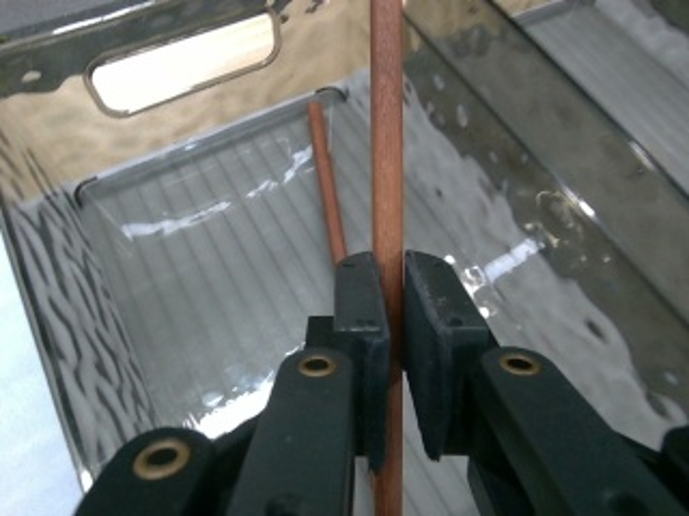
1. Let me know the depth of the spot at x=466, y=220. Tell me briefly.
0.206 m, roughly.
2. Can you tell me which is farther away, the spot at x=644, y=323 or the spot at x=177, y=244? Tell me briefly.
It would be the spot at x=177, y=244.
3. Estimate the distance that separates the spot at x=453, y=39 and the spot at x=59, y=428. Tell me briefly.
About 0.234 m, straight-line.
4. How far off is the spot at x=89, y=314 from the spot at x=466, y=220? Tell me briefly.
Close to 0.153 m.
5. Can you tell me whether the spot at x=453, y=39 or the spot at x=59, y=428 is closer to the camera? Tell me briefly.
The spot at x=59, y=428, it seems.
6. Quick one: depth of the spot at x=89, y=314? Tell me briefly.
Roughly 0.163 m from the viewpoint.
